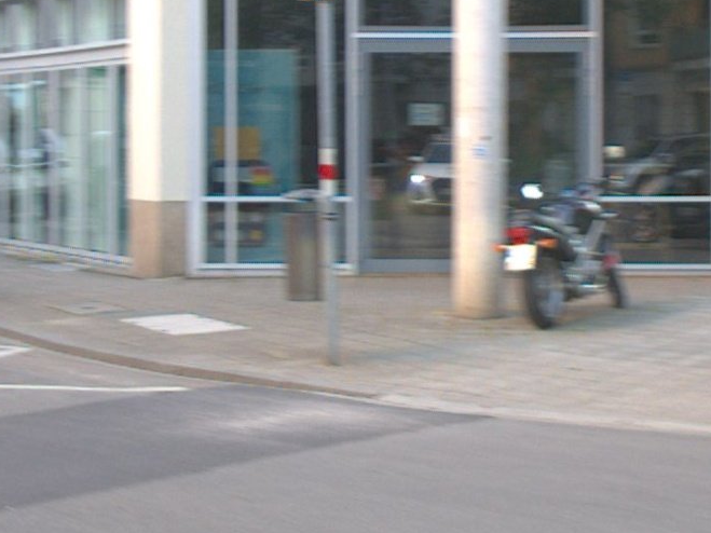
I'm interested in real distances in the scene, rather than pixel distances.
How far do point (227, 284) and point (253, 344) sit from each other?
4.22m

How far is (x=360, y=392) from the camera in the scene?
11.2 m

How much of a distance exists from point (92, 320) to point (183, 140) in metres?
3.30

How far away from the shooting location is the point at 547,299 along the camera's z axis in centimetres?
1389

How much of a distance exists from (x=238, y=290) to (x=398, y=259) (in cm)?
183

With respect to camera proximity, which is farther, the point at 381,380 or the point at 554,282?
the point at 554,282

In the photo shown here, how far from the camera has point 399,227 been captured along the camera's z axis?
18.0 m

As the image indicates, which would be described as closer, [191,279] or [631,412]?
[631,412]

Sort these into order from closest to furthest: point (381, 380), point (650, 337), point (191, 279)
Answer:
1. point (381, 380)
2. point (650, 337)
3. point (191, 279)

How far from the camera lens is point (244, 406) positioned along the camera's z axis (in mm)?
10479

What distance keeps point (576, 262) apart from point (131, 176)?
6.08 m

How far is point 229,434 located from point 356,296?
7.11m

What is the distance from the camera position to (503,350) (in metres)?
13.0

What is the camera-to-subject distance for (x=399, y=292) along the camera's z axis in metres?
16.8

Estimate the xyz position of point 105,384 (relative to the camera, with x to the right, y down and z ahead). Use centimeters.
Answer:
(-164, 74, 1157)

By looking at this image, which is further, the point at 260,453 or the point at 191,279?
the point at 191,279

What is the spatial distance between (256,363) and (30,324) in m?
3.31

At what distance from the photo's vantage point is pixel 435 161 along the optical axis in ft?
58.8

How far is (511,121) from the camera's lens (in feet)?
58.5

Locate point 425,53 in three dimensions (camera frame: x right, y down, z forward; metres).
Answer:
(0.73, -2.09, 17.81)

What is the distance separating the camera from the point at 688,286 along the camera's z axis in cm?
1718

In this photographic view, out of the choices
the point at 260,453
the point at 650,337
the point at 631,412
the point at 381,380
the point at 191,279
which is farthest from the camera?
the point at 191,279

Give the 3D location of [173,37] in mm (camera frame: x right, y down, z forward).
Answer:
(-1876, -2242, 17860)
